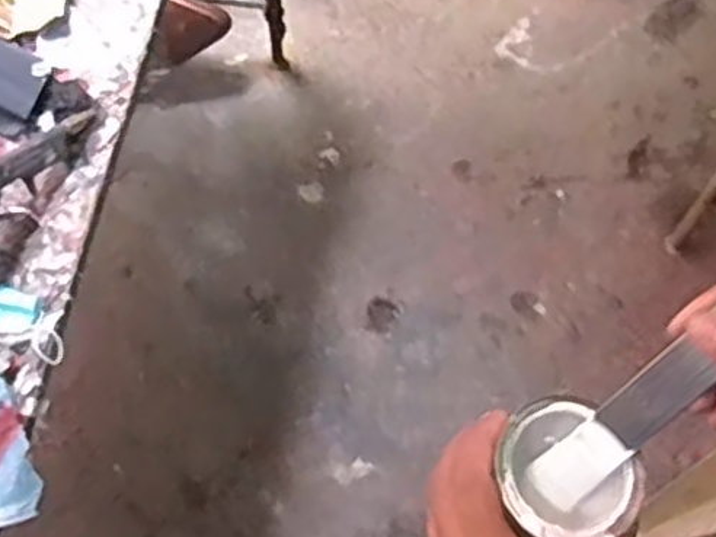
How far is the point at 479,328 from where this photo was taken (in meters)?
1.612

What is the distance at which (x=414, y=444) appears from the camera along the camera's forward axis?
153.0cm

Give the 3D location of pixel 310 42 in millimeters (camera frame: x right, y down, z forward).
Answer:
(-94, -457, 1853)

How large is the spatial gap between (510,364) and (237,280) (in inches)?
20.06

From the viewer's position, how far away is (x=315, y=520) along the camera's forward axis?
4.775 ft

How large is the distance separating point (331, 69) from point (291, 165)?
22.9cm

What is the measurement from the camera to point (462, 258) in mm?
1672

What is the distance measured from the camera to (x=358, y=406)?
5.145 ft

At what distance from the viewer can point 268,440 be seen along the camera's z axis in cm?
152.2

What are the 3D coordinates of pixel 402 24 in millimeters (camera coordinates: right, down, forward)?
(94, -507, 1894)

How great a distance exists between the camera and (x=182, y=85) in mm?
1814

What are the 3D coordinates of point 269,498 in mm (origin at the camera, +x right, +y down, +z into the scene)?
(-143, 377, 1473)

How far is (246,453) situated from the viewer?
1509mm

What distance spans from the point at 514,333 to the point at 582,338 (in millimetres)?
123

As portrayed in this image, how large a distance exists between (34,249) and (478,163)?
104.1 cm

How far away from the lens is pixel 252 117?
1783mm

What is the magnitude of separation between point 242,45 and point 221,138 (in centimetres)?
22.8

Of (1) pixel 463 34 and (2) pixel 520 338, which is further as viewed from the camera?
(1) pixel 463 34

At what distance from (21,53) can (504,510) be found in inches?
29.50
